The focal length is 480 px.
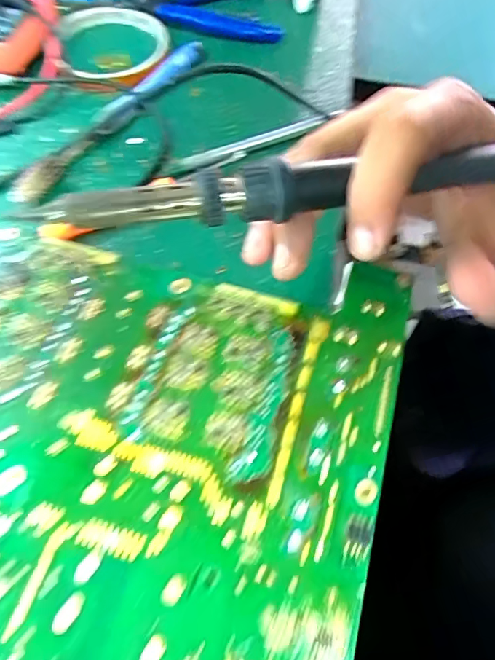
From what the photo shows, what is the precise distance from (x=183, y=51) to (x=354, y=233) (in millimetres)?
246

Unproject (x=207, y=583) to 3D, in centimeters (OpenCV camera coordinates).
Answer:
(-1.3, 8.4, 16.2)

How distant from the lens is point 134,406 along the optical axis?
0.192 m

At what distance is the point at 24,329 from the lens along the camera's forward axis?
0.678 ft

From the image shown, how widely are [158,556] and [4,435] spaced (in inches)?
2.95

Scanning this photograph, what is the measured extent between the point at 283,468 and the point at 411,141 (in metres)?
0.122

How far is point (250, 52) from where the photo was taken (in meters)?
0.366

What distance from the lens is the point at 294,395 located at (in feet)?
0.644

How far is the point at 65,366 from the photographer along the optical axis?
19.9 centimetres

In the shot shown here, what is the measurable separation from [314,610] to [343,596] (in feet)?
0.035

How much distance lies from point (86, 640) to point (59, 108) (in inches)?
12.08

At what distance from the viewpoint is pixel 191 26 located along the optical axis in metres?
0.360

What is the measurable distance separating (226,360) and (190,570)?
0.079 m

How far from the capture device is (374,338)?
0.209 metres

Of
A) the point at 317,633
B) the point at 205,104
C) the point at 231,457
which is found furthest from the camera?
the point at 205,104

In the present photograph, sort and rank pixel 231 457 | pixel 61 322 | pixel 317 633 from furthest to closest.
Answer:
pixel 61 322 > pixel 231 457 > pixel 317 633

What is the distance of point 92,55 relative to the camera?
0.352 metres

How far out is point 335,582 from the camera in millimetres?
163

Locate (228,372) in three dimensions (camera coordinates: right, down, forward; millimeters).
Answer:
(-8, 18, 200)

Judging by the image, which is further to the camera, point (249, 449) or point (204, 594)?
point (249, 449)

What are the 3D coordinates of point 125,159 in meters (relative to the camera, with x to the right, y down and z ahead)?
(-0.077, -0.107, 0.303)

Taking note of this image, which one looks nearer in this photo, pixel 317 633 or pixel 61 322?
pixel 317 633

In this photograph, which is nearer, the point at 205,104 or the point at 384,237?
the point at 384,237
